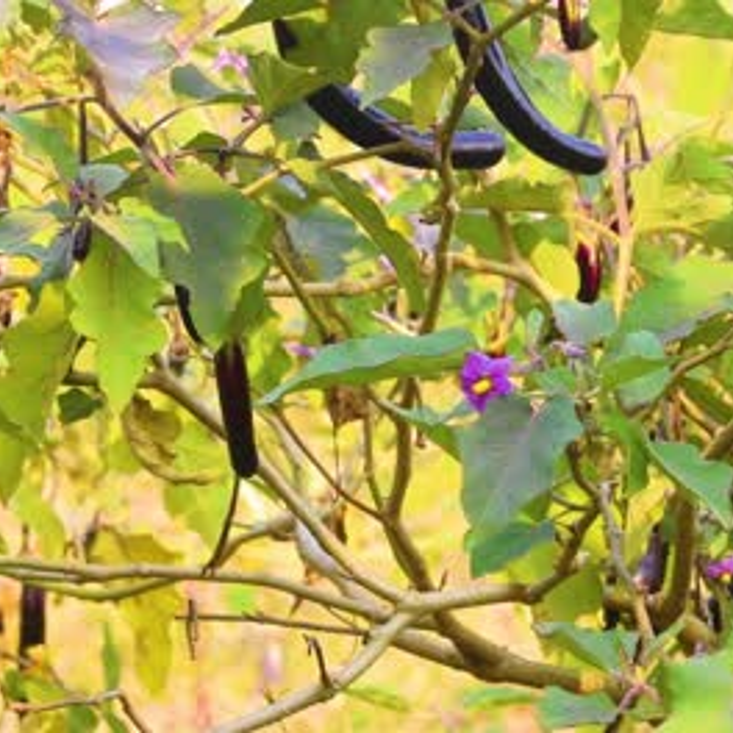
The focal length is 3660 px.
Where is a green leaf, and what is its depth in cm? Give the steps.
Position in the image: (378, 362)
Endpoints: (262, 398), (473, 342)
Span in the image = √((473 − 262)² + (398 − 342)²) = 218 px
Actual span ≈ 13.8 cm
Distance = focal length × actual span / span in the image = 3660 × 13.8 / 218 = 231.7 cm
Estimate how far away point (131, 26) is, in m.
2.198
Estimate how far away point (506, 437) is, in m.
2.304
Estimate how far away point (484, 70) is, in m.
2.437
